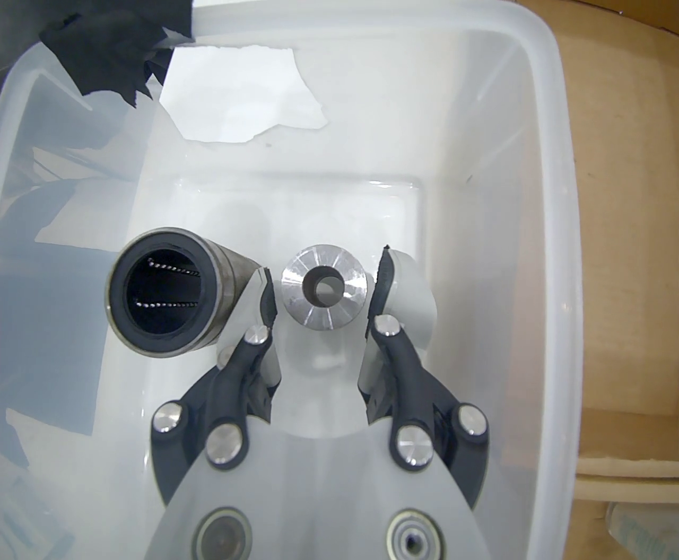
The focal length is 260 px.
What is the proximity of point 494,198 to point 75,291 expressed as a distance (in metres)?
0.206

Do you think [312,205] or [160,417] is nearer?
[160,417]

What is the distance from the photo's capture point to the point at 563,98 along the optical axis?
6.6 cm

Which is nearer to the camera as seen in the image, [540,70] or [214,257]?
[540,70]

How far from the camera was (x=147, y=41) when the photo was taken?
83 millimetres

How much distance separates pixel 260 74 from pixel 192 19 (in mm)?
27

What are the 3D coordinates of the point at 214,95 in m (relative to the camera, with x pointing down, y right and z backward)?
(-0.077, -0.053, -0.109)

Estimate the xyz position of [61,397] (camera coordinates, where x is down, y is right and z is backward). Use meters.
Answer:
(0.071, -0.152, -0.129)

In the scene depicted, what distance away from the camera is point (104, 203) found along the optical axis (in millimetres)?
143

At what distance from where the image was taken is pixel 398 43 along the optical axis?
8.1 centimetres

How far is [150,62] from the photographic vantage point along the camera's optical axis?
9.2 cm

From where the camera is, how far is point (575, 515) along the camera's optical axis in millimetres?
132

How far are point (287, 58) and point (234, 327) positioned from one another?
0.102 m

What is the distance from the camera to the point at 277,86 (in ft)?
0.335

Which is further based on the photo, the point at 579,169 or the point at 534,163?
the point at 579,169

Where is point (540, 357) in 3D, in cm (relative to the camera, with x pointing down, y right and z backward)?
(2.3, 5.4, -6.3)

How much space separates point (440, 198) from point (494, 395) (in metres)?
0.108

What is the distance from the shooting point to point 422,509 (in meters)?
0.047

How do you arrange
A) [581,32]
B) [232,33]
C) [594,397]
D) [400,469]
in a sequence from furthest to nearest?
[581,32]
[594,397]
[232,33]
[400,469]

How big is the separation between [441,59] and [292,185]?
0.111 metres

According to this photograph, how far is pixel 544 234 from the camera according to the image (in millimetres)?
64

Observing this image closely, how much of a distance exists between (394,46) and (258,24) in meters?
0.046

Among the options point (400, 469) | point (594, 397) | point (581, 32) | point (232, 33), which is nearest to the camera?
point (400, 469)
